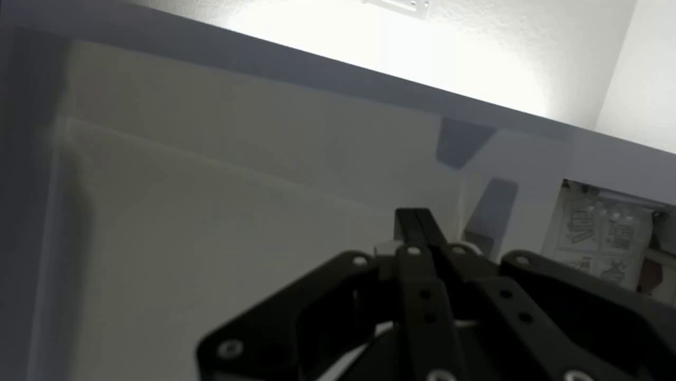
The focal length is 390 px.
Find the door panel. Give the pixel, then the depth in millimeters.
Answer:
(212,238), 348 millimeters

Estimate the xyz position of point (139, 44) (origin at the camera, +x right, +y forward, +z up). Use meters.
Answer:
(-0.165, 0.317, 0.119)

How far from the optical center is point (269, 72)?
1.119 ft

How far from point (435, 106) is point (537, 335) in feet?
1.07

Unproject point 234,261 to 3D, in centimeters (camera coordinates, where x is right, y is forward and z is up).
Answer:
(-9.7, 35.3, -6.4)

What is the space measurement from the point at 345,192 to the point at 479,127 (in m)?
0.15

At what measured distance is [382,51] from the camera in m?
0.65

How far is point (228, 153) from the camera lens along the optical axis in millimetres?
341

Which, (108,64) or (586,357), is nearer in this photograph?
(586,357)

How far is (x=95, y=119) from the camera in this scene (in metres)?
0.32

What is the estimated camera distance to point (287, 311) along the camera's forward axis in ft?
0.32

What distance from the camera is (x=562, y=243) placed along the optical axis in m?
0.53

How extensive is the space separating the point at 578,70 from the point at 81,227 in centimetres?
82.4

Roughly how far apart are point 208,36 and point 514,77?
57.6 centimetres

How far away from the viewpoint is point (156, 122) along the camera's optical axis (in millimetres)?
328

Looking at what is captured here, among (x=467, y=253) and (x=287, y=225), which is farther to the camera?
(x=287, y=225)

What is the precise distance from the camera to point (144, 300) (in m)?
0.35

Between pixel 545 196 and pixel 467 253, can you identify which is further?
pixel 545 196
